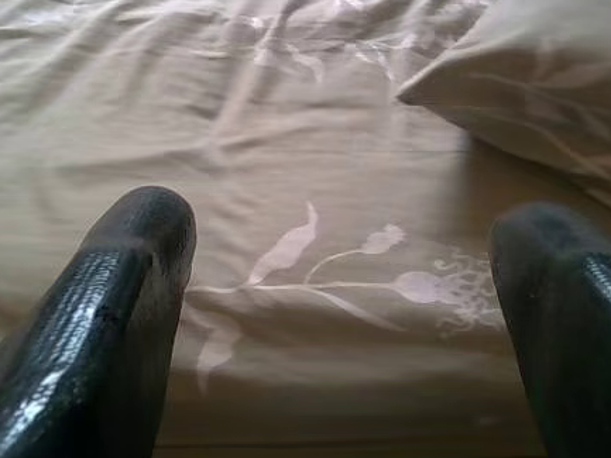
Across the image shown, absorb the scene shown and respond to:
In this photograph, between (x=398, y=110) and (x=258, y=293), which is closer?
(x=258, y=293)

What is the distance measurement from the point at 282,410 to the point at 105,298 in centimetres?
34.5

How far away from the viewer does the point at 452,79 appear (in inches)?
14.54

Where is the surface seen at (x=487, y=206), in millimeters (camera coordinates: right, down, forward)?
(125, -16, 388)

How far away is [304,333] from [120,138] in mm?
206

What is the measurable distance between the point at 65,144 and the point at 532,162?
34.6 centimetres

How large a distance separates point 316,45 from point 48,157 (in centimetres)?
23.1

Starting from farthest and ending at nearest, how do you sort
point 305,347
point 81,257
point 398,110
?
point 398,110, point 305,347, point 81,257

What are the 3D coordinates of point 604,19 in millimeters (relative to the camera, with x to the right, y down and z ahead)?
(178, -125, 327)

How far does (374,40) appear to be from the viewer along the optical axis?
18.39 inches

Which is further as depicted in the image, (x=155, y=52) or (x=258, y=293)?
(x=155, y=52)

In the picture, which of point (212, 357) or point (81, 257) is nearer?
point (81, 257)

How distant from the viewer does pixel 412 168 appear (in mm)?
408

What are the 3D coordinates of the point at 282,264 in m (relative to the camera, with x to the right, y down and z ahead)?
(-0.015, 0.023, 0.379)

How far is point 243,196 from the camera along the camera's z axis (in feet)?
1.327

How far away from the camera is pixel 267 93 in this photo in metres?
0.447

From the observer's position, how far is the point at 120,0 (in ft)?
1.647

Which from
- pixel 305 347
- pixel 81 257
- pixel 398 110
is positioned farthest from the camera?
pixel 398 110

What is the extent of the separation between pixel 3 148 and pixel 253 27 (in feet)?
0.736

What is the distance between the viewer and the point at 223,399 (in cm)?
38.2

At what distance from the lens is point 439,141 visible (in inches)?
16.42

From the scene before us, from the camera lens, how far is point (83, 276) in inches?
2.68

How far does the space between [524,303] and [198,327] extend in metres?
0.307
